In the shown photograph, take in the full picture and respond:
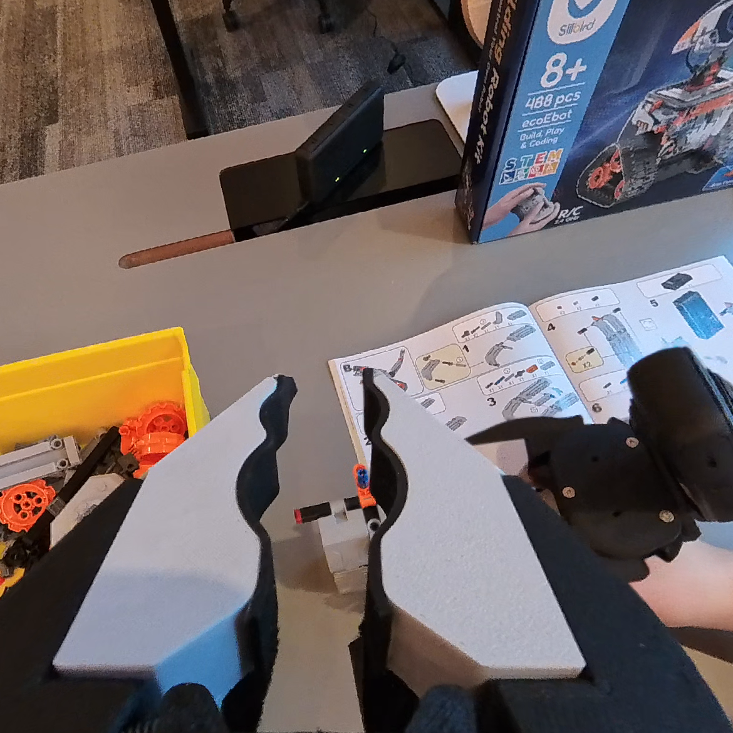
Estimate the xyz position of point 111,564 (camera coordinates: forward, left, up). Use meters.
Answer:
(0.072, 0.039, -0.031)

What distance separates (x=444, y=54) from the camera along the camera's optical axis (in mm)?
2012

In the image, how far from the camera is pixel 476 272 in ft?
1.611

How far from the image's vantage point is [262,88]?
194.1 cm

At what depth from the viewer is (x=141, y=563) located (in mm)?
72

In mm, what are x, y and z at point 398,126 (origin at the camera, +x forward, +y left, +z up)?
(609, -33, 262)

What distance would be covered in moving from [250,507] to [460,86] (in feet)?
2.161

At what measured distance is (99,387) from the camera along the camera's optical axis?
349 mm

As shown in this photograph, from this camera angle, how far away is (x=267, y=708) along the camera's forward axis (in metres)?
0.295

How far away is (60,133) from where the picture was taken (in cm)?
184.6

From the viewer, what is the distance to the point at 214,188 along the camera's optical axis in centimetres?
56.5

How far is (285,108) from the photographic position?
187.3 cm

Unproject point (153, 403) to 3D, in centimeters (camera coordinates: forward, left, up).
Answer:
(37.9, 16.6, -3.2)
